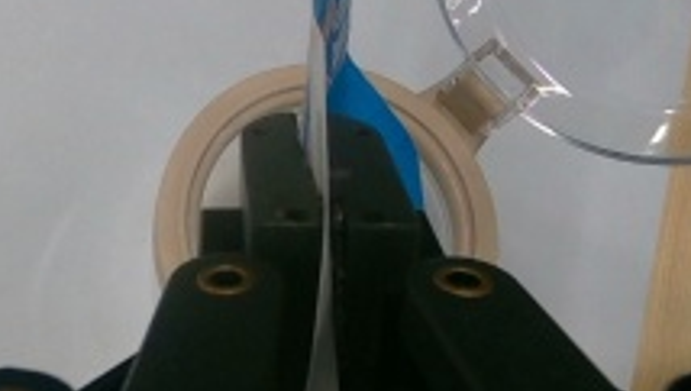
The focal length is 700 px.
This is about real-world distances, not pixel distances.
Report the point-to-point distance between point (172,266) and point (611,172). A rough figure will do. Use a full sentence.
Point (611,172) lies at a distance from point (172,266) of about 21 cm.
Please report how much more distance separates the camera from point (611,172) than from point (172,266). A rough figure will do. Tell me briefly.
The extra depth of point (611,172) over point (172,266) is 15 cm.
Depth estimate for point (11,308), please. A rough figure will do. Tell me briefly.
The camera is separated from point (11,308) by 22 cm.
Quick one: point (524,382) or point (647,14), which is farther out from the camera? Use a full sentence.
Between point (647,14) and point (524,382), the greater distance from the camera belongs to point (647,14).
What's the camera's distance to point (508,50)? A rough figure will do. Tell me briefly.
Point (508,50) lies at roughly 16 cm from the camera.
